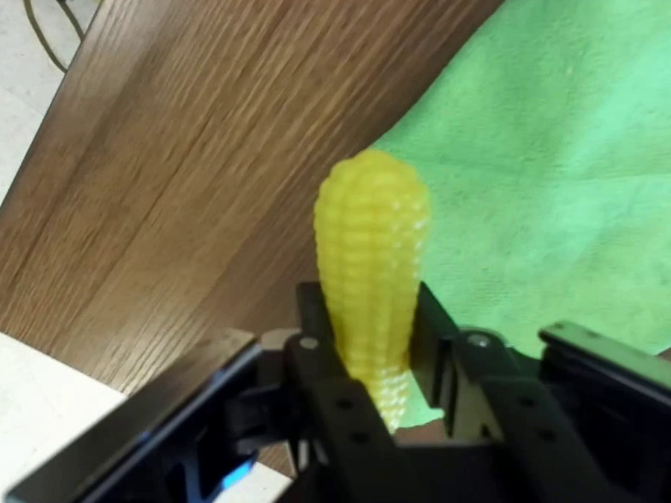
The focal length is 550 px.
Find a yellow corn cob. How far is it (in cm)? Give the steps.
Location: (370, 220)
Edge pixels: (321, 282), (416, 294)
Apparent span = sqrt((416 - 321)^2 + (294 - 282)^2) = 96 px
True span: about 2.6 cm
Distance from the camera = focal length * true span / apparent span = 550 * 2.6 / 96 = 14.9 cm
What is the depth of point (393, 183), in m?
0.14
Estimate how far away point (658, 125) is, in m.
0.22
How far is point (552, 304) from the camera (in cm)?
25.6
